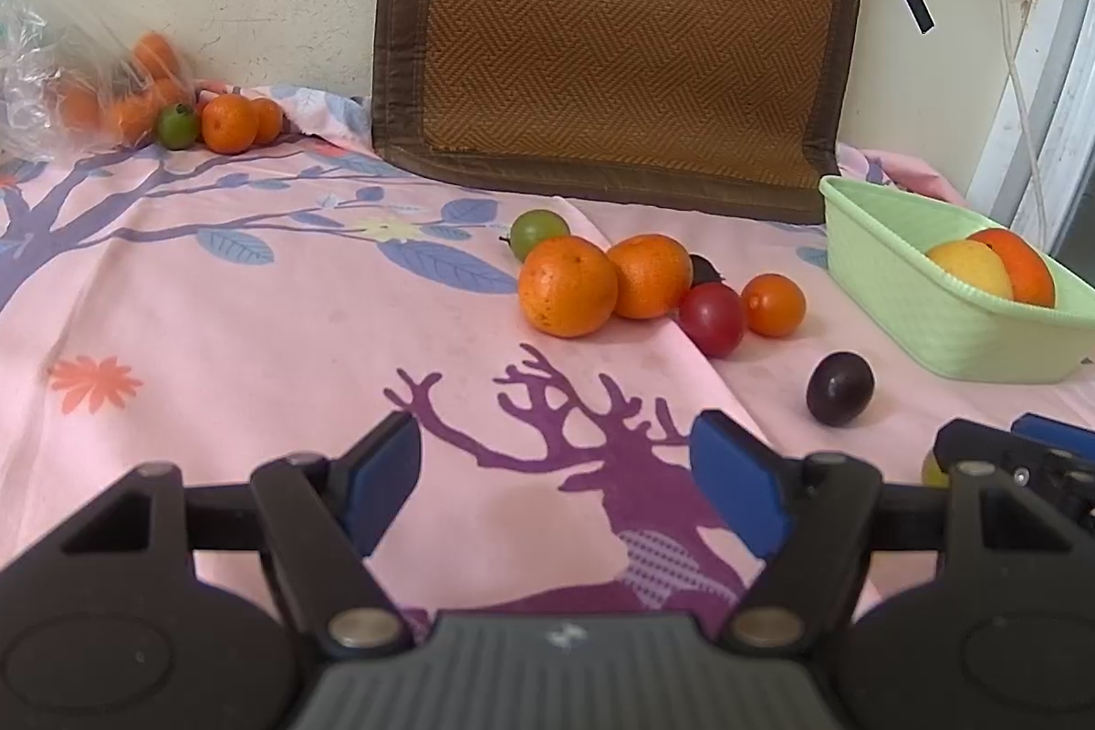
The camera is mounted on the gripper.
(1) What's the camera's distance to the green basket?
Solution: about 28.0 cm
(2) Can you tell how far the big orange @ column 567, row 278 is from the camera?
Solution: about 25.1 cm
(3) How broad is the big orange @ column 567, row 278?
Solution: about 3.7 cm
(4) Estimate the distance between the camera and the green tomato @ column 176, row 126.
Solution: about 35.3 cm
